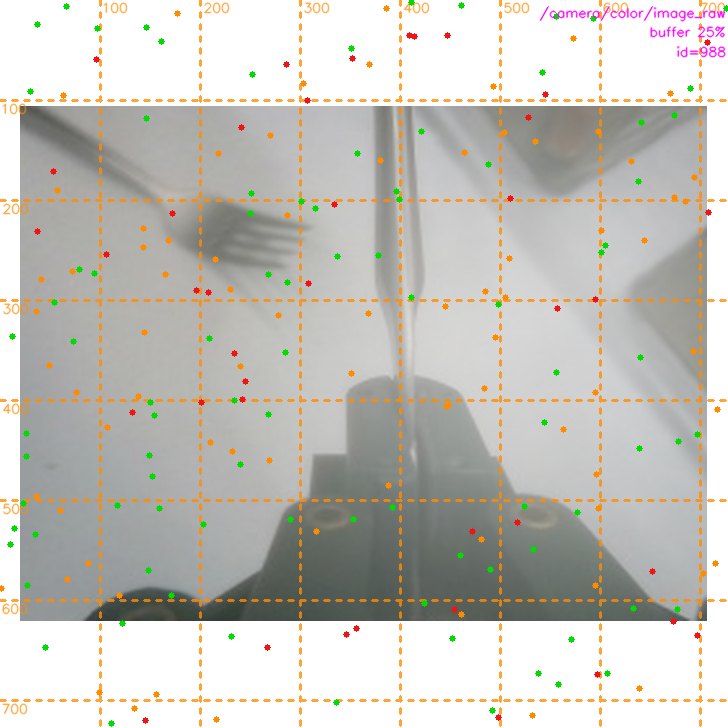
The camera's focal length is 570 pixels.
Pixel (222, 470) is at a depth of 7.5 inches.
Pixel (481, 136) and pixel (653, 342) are 4.2 inches apart.
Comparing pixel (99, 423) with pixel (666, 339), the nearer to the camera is pixel (99, 423).
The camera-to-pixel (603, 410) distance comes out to 8.3 inches.
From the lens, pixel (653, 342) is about 8.6 inches away.
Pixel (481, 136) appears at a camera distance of 9.2 inches.
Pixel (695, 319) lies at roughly 7.9 inches from the camera.
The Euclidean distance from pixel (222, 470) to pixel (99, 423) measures 1.8 inches.
